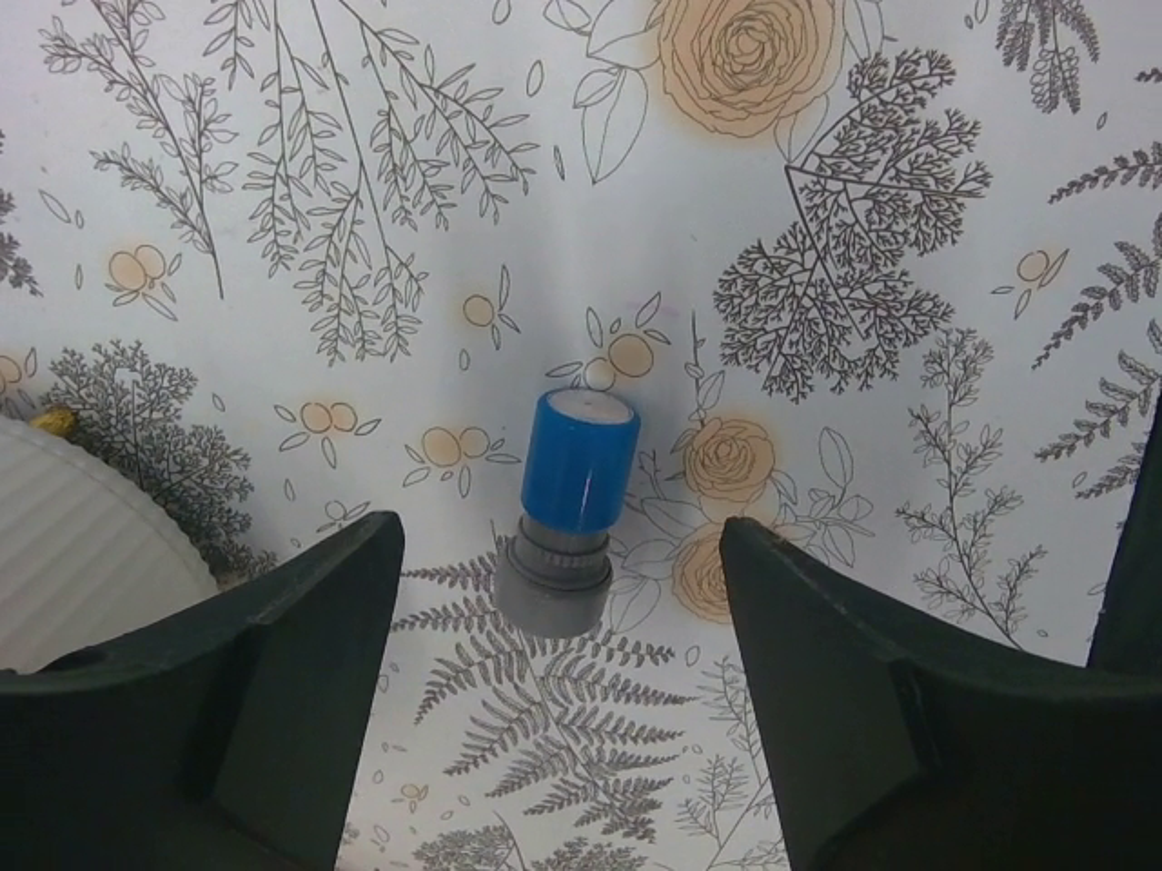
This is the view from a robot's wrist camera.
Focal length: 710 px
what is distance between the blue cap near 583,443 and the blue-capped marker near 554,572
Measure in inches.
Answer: 1.5 in
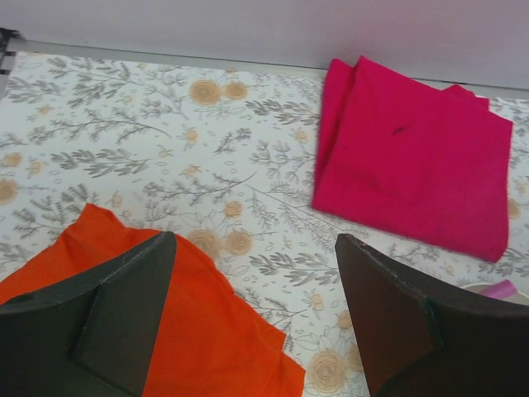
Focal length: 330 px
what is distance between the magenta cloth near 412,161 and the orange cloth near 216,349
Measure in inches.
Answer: 12.3 in
